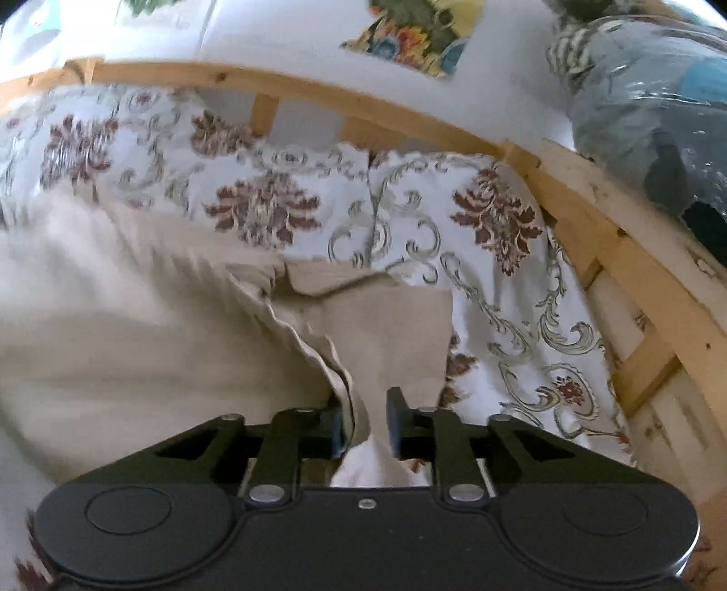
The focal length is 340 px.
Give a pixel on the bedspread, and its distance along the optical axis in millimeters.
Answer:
(491, 272), 411 millimeters

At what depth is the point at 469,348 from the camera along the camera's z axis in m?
0.301

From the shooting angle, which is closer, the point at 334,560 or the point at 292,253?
the point at 334,560

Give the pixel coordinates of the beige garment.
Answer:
[136,328]

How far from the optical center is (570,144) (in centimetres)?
61.9

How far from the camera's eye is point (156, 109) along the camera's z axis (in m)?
0.470

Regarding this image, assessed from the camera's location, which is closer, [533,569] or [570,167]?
[533,569]

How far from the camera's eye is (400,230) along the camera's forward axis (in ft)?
1.398

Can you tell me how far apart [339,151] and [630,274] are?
1.688 ft

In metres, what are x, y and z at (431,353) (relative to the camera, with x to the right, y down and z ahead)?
(0.053, 0.032, 0.282)

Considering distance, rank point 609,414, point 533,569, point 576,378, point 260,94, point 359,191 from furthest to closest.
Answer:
point 260,94
point 359,191
point 576,378
point 609,414
point 533,569

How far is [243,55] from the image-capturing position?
0.529 m

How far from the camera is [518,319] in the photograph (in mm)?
388

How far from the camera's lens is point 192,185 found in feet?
1.392

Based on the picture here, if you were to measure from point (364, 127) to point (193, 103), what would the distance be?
1.167 ft

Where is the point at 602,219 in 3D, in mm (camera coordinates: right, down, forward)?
(323, -131, 375)

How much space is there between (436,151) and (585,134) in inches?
11.88

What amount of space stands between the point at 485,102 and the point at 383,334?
23.74 inches

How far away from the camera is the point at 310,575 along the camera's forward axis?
0.036m
